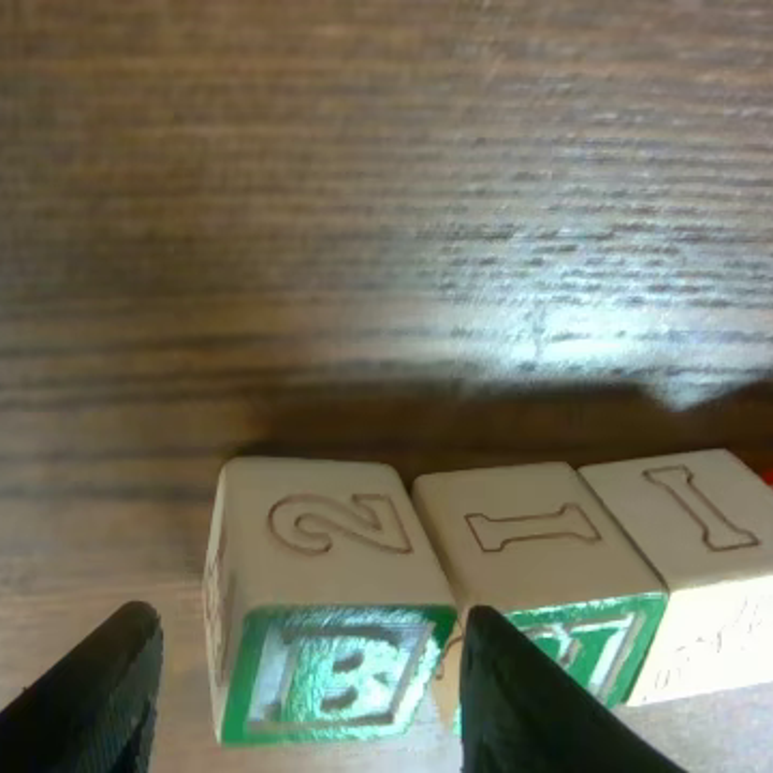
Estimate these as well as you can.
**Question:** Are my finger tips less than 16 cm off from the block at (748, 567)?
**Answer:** Yes

